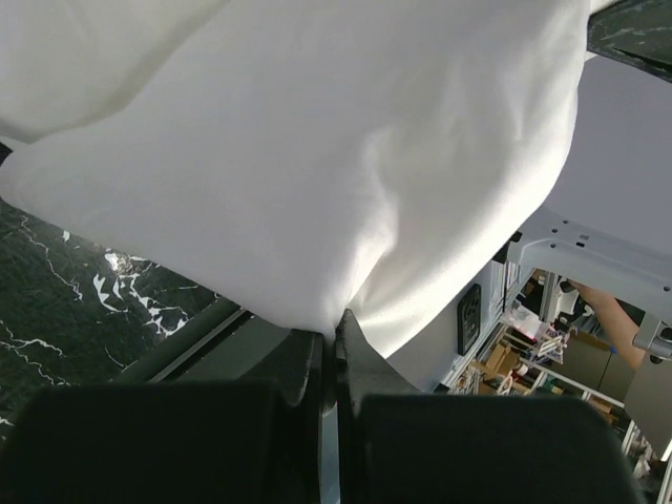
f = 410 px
The spot at column 48, row 431 is how far from the camera? Round it.
=> 3 cm.
Camera distance of the spot at column 285, row 155? Round it.
=> 16 cm.
I'd like to know which is nearer the camera: the spot at column 500, row 319 or the spot at column 317, row 189.
=> The spot at column 317, row 189.
Find the depth of the spot at column 373, row 163. Round it.
=> 15 cm.
Camera distance of the spot at column 398, row 30? Round it.
=> 18 cm.
Say the depth of the spot at column 474, row 180. Round it.
=> 15 cm.
Kindly provide the distance between the spot at column 474, row 180 and the spot at column 48, row 431. Round it.
=> 15 cm.
